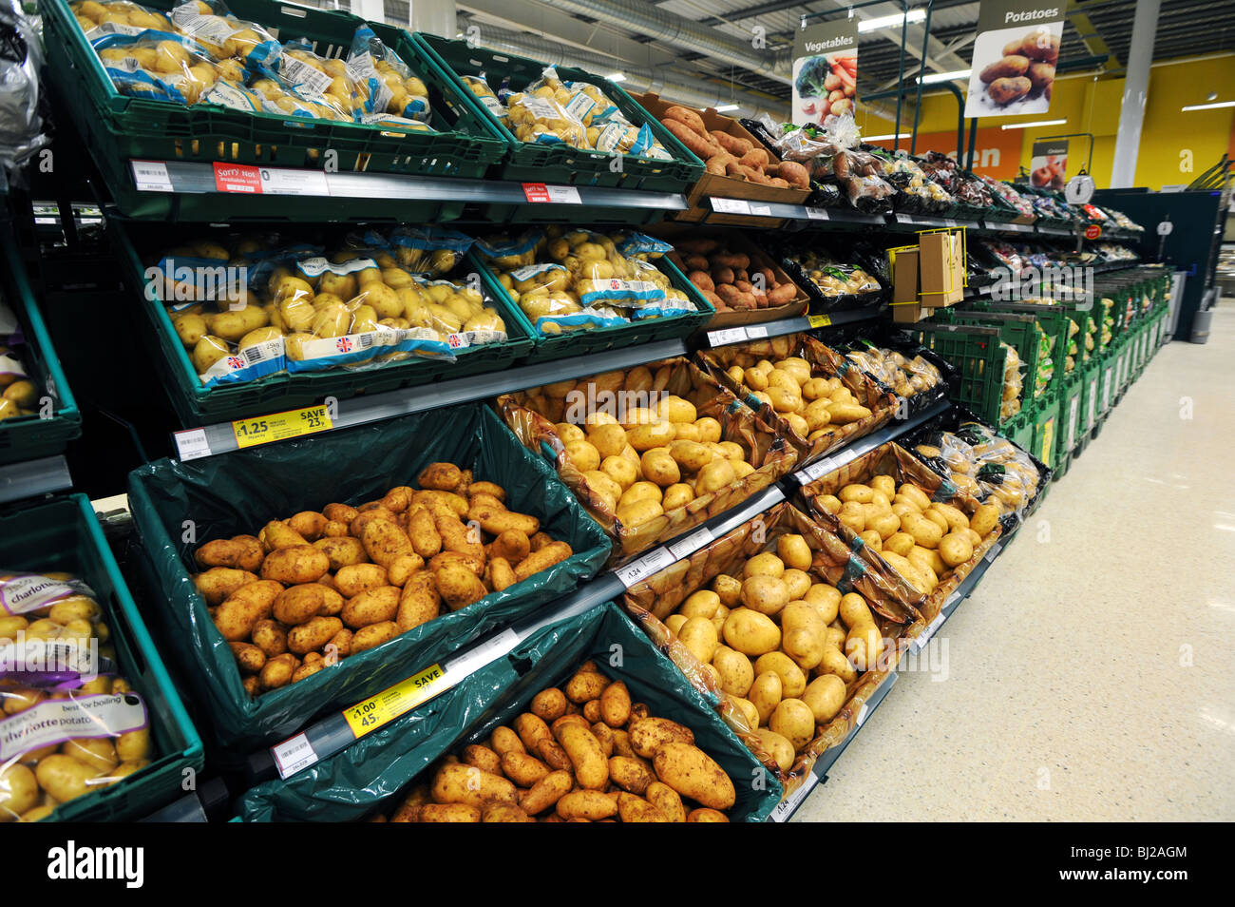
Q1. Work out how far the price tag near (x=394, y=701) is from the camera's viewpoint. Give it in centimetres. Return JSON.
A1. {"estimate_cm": 87.6}

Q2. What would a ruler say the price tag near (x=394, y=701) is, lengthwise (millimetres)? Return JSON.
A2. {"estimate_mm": 123}

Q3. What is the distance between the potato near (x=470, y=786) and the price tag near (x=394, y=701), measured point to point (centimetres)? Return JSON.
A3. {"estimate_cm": 12.8}

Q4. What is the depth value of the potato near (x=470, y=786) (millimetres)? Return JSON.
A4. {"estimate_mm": 880}

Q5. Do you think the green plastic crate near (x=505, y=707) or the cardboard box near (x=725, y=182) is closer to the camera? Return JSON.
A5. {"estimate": "green plastic crate"}

